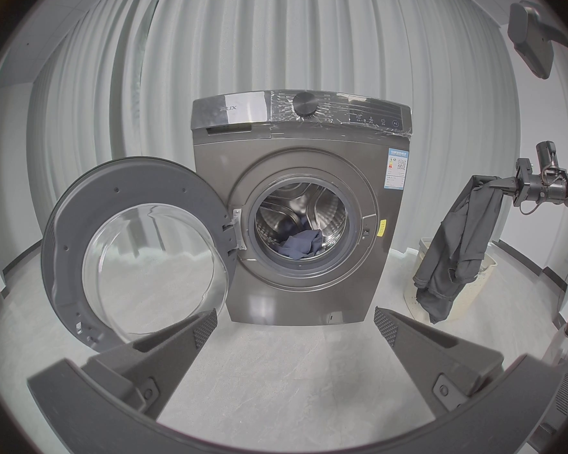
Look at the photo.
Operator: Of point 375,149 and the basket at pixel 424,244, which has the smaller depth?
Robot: Should be point 375,149.
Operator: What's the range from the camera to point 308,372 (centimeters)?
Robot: About 47.6 cm.
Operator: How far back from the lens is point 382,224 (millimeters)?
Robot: 451 mm.
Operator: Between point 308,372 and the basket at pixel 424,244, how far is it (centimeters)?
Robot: 70.7 cm
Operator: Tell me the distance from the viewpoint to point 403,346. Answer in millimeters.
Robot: Roughly 61 mm.
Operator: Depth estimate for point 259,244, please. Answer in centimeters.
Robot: 51.8 cm or so.
